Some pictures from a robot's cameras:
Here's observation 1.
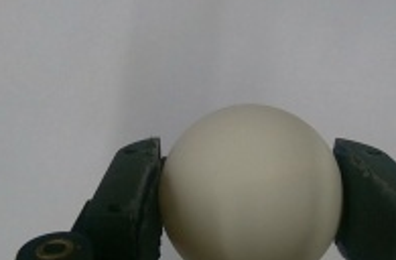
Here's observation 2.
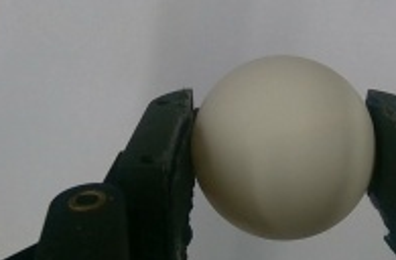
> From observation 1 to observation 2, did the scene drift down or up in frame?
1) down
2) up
2
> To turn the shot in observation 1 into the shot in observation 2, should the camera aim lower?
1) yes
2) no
1
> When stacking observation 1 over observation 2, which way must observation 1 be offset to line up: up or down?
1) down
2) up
2
